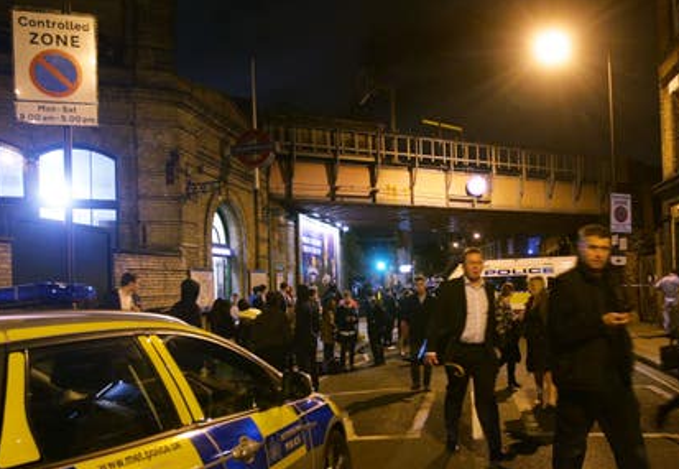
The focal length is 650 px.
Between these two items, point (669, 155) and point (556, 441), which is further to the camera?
point (669, 155)

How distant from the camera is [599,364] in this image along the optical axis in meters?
4.05

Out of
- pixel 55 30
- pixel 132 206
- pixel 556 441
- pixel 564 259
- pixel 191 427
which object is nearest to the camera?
pixel 191 427

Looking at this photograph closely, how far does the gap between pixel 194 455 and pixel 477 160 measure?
80.3ft

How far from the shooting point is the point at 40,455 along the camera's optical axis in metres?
2.09

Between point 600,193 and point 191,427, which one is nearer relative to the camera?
point 191,427

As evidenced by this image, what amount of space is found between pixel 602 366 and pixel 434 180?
21169mm

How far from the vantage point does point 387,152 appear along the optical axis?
78.1ft

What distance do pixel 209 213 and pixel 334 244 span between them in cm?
1571

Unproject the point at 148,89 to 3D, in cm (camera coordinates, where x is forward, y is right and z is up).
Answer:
(1581, -448, 338)

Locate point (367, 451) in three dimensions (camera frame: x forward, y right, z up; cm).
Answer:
(628, 28, -215)

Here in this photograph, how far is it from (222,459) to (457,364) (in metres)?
3.25

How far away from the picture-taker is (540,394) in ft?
26.0

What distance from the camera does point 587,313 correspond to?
162 inches

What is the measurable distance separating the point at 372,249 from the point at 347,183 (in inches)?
1503

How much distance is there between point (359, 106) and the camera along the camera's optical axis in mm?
38372

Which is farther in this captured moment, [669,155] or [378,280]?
[378,280]

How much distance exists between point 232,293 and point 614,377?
15889 millimetres

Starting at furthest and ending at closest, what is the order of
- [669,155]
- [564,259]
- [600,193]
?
[600,193] > [564,259] > [669,155]

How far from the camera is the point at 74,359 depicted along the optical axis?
2702 millimetres

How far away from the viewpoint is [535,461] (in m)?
5.63

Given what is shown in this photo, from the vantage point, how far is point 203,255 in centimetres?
1660

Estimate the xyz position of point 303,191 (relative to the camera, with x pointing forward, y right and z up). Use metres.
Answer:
(22.61, -1.23, 1.44)
